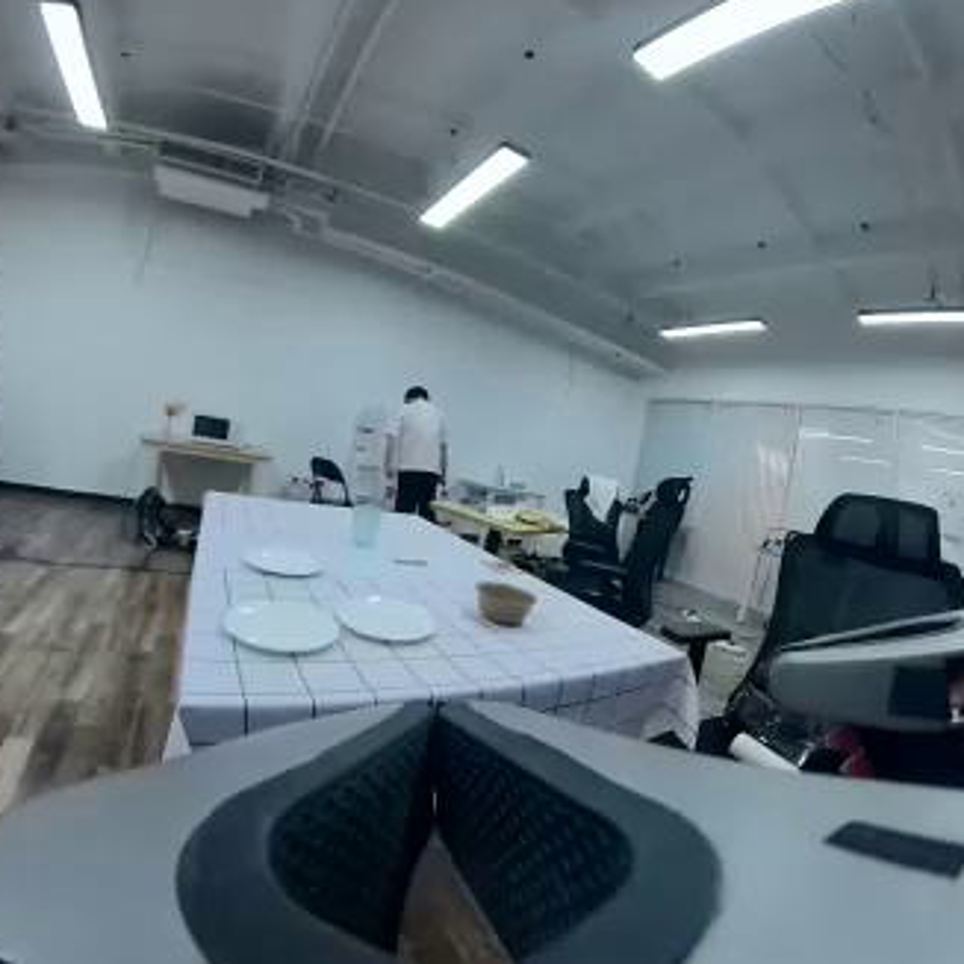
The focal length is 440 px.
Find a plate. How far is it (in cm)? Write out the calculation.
Pixel: (266, 626)
Opposite edges: (225, 627), (337, 627)
Apparent span = 337 - 225 = 112 px
Real span ≈ 14.7 cm
Depth = focal length × real span / apparent span = 440 × 14.7 / 112 = 57.8 cm
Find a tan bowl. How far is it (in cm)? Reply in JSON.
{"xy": [502, 605], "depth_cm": 73.4}
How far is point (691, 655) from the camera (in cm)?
101.3
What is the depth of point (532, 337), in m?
5.24
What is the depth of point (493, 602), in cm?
73.8
